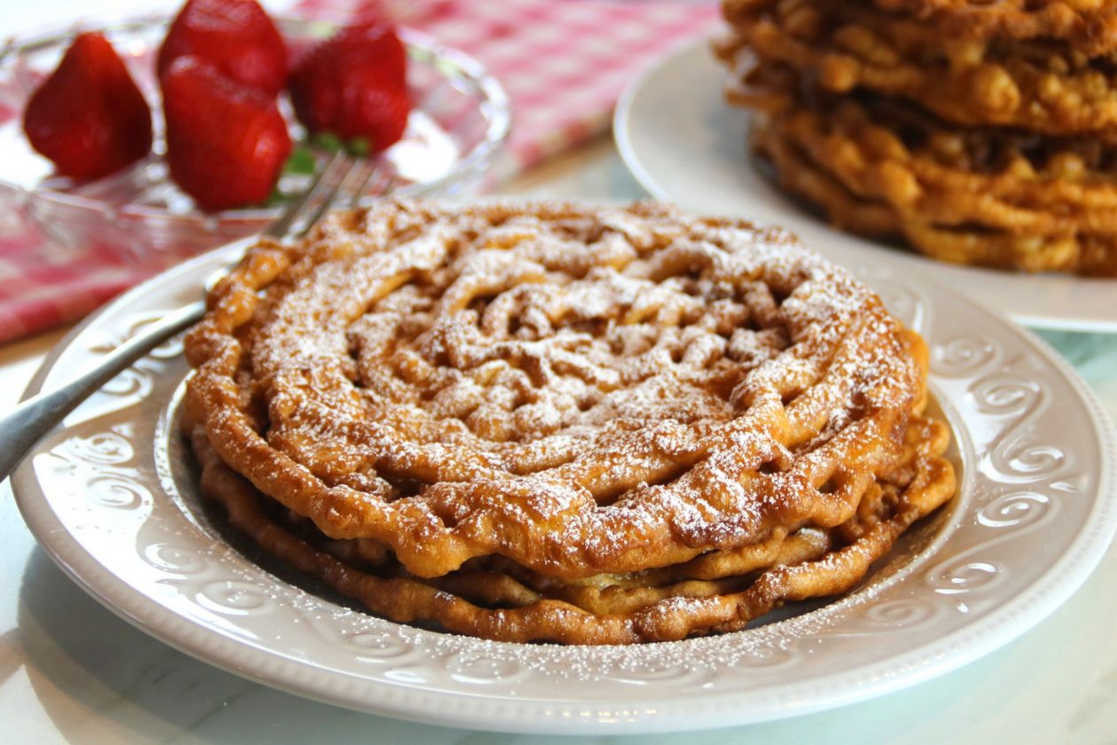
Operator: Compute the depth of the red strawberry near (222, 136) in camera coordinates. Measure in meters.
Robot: 0.531
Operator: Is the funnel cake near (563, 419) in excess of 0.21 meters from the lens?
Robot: yes
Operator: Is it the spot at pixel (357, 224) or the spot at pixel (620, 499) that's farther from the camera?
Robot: spot at pixel (357, 224)
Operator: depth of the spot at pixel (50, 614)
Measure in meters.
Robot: 0.388
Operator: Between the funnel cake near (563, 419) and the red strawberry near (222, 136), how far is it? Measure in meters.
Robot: 0.190
